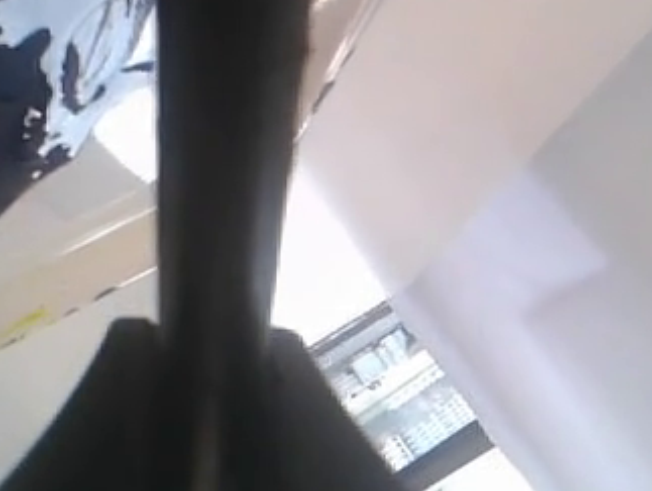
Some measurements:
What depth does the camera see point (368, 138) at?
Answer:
Its depth is about 32.2 centimetres.
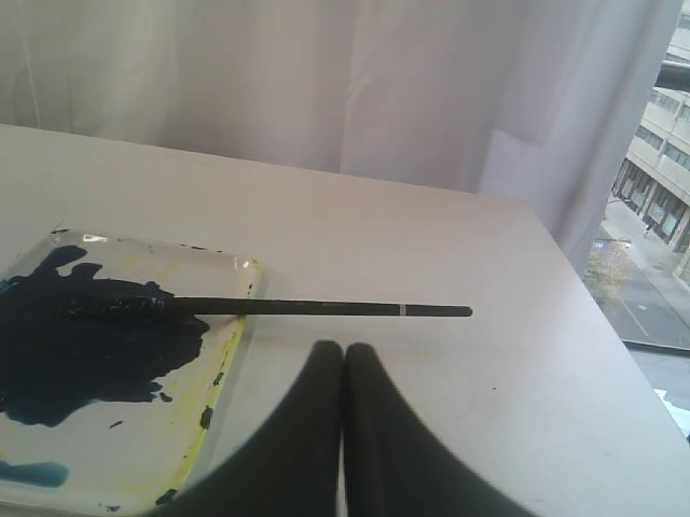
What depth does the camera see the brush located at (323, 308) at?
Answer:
Its depth is about 43.3 centimetres.
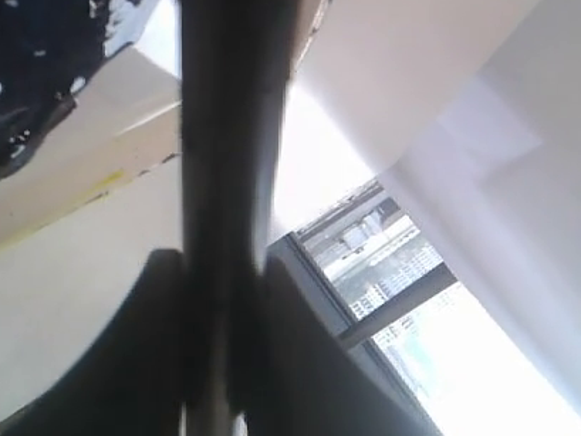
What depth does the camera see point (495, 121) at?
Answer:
Its depth is about 58.2 centimetres.
